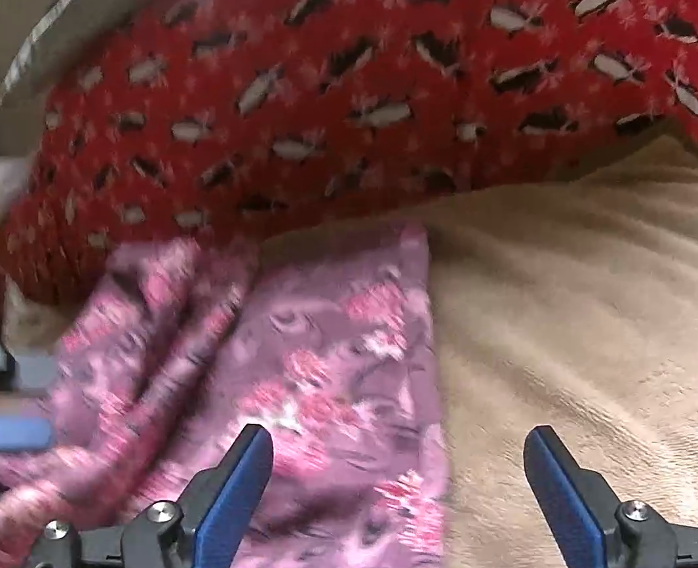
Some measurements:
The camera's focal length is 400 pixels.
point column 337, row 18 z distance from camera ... 0.27 meters
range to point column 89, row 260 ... 0.47 meters
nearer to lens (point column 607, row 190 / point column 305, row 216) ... point column 607, row 190
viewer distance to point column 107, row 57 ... 0.31 meters
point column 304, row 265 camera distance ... 0.26 meters
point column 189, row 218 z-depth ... 0.41 meters
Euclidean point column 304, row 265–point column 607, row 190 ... 0.22 meters
